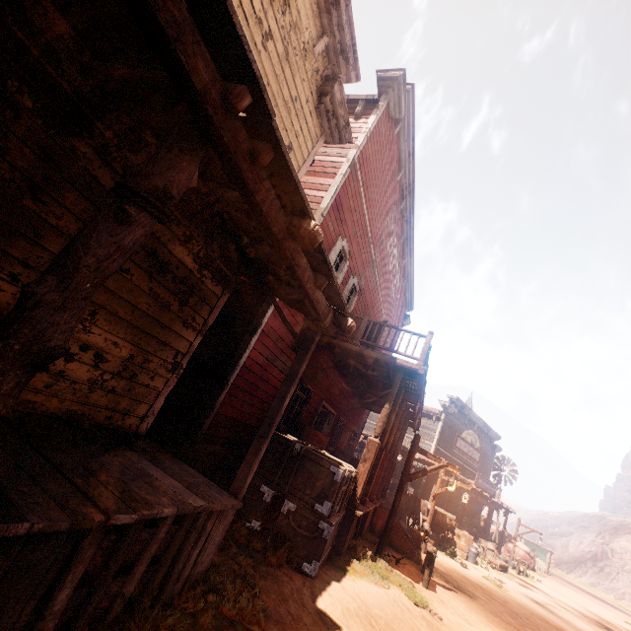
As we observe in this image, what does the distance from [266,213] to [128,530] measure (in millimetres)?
2726

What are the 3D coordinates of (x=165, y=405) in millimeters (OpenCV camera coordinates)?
(-3098, 1859, 6500)

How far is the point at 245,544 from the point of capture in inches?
210

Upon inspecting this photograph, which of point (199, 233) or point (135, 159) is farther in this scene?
point (199, 233)

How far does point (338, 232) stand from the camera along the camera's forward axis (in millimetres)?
9039

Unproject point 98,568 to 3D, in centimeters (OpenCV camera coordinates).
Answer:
(-161, 187, 234)

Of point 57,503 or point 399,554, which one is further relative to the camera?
point 399,554

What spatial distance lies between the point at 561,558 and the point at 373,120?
83.4 m

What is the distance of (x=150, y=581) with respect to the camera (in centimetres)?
288

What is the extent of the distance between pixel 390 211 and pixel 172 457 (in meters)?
11.7

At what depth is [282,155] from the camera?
228cm

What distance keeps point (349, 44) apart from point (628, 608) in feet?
234

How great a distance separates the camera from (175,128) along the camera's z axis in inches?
81.5

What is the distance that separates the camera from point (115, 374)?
4.06 m

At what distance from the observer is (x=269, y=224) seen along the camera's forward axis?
267 centimetres

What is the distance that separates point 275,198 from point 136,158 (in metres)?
2.08

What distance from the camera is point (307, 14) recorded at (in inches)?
209

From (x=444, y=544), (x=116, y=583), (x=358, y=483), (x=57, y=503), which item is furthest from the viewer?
(x=444, y=544)

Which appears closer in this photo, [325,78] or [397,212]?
[325,78]

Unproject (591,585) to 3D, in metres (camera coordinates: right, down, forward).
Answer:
(42.25, 41.35, 48.38)

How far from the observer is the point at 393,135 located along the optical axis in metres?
10.7

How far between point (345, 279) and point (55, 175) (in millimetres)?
8292

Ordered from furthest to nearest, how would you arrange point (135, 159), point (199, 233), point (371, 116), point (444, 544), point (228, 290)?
point (444, 544) > point (371, 116) > point (228, 290) > point (199, 233) > point (135, 159)
